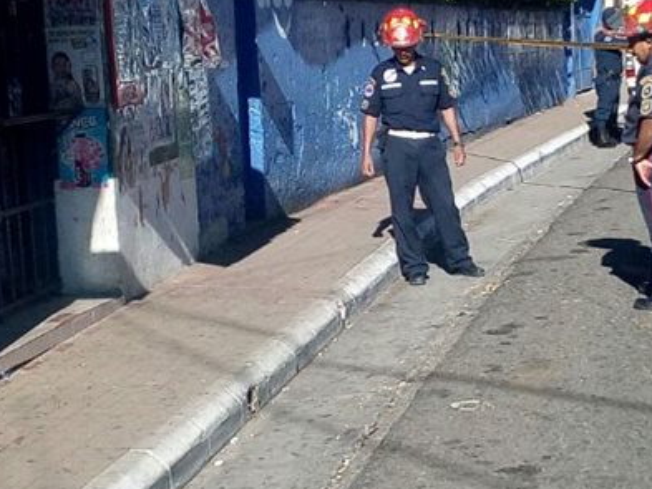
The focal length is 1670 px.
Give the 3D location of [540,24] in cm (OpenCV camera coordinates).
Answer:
(392, -404, 3041)

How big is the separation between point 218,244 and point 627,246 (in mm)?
3275

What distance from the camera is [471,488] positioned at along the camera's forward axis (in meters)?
6.72

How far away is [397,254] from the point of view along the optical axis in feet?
39.6

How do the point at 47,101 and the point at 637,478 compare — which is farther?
the point at 47,101

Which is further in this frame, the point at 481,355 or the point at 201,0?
the point at 201,0

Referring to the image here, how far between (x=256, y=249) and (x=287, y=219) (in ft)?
6.45

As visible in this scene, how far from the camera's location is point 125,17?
11.0 meters

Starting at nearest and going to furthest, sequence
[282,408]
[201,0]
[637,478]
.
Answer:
[637,478], [282,408], [201,0]

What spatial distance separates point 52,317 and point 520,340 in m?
2.92

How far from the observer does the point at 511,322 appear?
33.3 ft

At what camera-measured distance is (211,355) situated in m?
9.22

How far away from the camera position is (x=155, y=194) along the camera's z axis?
38.2 ft

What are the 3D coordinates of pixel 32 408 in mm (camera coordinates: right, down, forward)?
(-1430, 801, 8238)

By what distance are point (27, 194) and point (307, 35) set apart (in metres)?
6.39

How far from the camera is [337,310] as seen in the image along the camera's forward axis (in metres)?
10.5

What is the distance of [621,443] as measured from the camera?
7195 mm

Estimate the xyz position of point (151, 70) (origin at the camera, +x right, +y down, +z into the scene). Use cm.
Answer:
(-119, -120, 1156)

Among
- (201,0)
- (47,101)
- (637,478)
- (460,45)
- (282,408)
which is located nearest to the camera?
(637,478)

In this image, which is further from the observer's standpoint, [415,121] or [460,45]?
[460,45]

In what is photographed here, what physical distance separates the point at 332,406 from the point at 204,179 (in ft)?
16.5

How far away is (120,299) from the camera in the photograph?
1102cm

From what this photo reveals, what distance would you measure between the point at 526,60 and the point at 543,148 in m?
7.89
